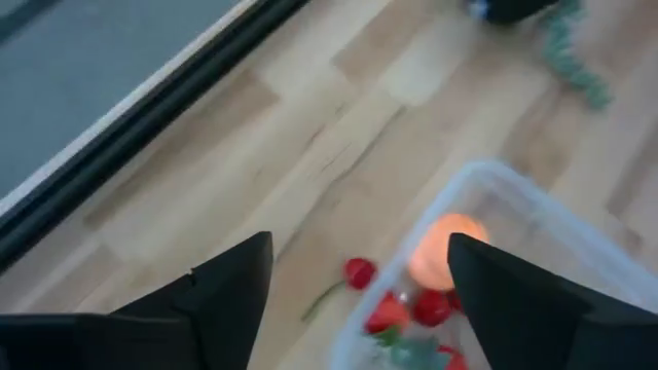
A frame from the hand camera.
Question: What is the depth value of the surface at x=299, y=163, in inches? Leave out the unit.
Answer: 12.0

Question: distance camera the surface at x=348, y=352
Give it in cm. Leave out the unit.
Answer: 26.0

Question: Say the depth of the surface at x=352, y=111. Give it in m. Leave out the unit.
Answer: 0.329

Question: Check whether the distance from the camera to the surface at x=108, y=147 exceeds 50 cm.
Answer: no

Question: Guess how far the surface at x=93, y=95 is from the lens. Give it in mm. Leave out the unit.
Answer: 1133

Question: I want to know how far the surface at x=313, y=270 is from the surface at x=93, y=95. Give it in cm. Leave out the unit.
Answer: 123.9

